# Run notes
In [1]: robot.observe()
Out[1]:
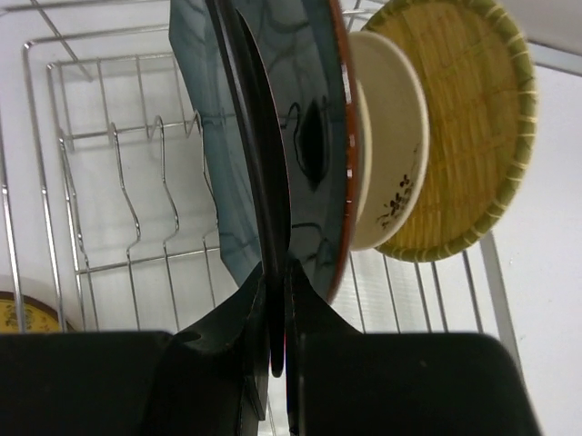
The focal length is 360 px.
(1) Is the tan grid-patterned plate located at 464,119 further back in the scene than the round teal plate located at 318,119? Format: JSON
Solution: {"answer": true}
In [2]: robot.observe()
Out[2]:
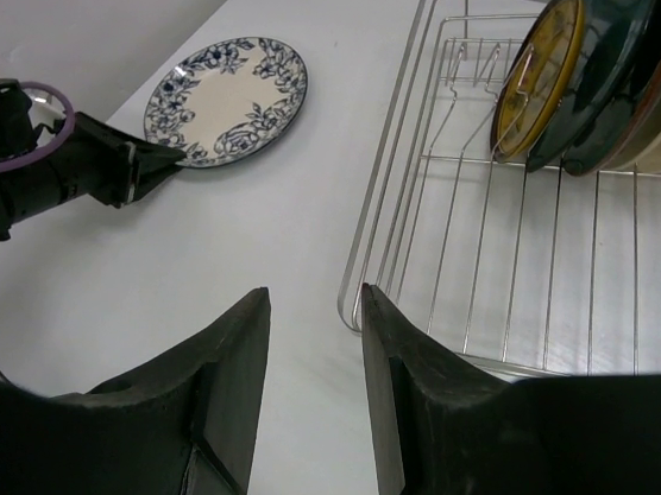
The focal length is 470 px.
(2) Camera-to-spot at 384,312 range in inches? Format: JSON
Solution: {"answer_in": 4.6}
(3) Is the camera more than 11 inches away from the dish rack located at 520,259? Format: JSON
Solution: {"answer": true}
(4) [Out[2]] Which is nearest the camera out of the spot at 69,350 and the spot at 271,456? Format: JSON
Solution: {"answer": "spot at 271,456"}
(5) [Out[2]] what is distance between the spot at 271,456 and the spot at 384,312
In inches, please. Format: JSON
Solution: {"answer_in": 12.6}
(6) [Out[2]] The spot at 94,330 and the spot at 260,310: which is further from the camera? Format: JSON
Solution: {"answer": "spot at 94,330"}
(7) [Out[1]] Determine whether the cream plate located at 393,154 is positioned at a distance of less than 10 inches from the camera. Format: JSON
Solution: {"answer": true}
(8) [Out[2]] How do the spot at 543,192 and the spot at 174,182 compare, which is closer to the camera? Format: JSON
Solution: {"answer": "spot at 543,192"}
